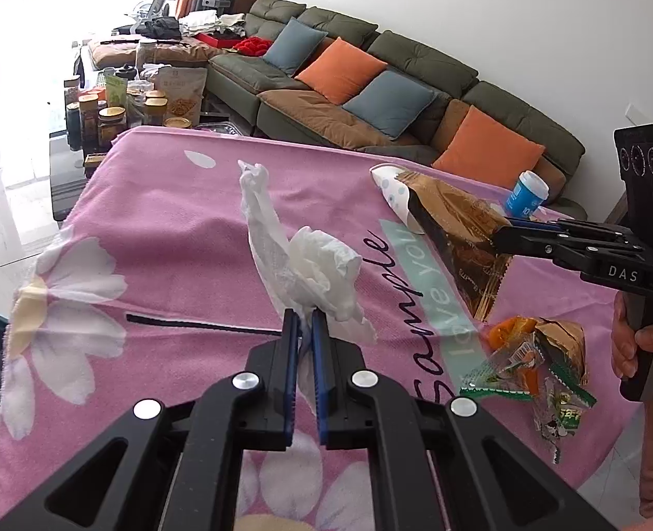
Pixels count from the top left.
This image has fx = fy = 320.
Can you tell how much farther the camera is from the surface at 226,87 than from the surface at 520,142 (cm)? Answer in a sentence.

In this image, the surface at 226,87 is behind the surface at 520,142 by roughly 54.7 centimetres.

From the camera, how far is the surface at 554,293 (cm)? Answer in a sentence.

The surface at 554,293 lies at roughly 33.3 centimetres from the camera.

quick check: the surface at 98,432 or the surface at 222,94 closer to cam? Answer in a sentence.

Weighing the surface at 98,432 against the surface at 222,94 for camera distance, the nearer is the surface at 98,432.

